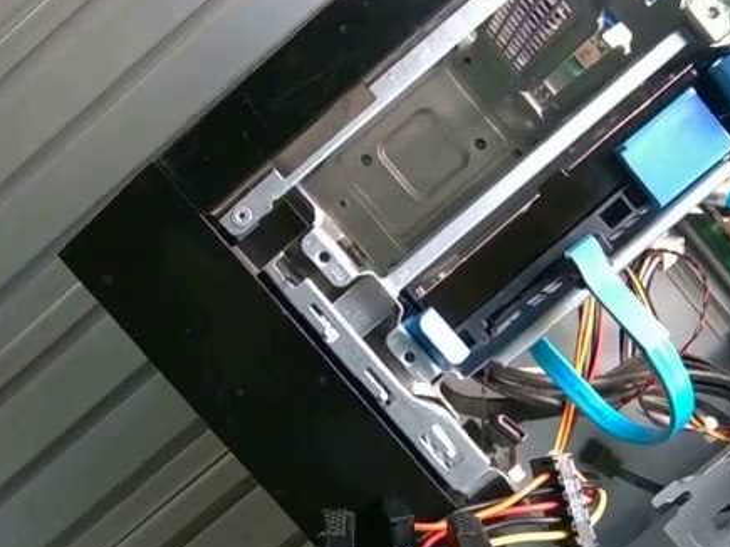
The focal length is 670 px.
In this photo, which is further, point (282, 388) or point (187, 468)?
point (187, 468)

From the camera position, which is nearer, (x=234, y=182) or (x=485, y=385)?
(x=234, y=182)

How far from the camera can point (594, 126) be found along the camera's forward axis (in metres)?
0.183

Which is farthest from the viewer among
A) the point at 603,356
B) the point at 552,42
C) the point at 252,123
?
the point at 603,356

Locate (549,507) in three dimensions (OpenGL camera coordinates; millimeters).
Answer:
(47, -60, -169)

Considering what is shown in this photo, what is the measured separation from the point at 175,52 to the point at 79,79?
51mm

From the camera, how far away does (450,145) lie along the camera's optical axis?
0.332 m

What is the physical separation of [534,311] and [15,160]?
283 mm

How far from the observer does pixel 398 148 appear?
0.332 m

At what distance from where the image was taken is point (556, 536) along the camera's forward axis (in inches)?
6.55

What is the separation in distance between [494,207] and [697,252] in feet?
0.637

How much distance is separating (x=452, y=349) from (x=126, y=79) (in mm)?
247

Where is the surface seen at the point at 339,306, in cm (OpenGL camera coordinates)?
(-0.7, -0.9, -18.6)

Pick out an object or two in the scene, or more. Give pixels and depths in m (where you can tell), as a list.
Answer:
- power cable plug [561,510]
- disk [594,232]: 0.184 m

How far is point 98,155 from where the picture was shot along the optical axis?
34.0cm

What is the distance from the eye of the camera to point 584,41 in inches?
9.35

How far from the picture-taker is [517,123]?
0.329 metres

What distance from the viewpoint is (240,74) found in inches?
13.28
